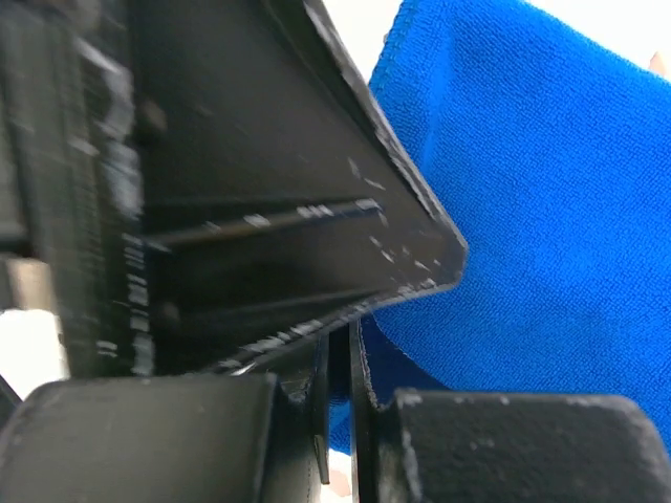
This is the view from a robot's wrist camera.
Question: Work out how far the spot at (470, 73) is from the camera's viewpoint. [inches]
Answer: It's about 5.7 inches away.

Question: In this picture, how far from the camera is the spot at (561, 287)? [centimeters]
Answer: About 14.5 centimeters.

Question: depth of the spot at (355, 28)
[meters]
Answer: The depth is 0.167 meters.

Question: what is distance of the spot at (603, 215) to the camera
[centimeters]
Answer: About 14.2 centimeters.

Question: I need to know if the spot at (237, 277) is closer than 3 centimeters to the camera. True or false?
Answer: false

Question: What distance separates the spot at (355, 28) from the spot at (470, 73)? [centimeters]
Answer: I'd say 5.4 centimeters.

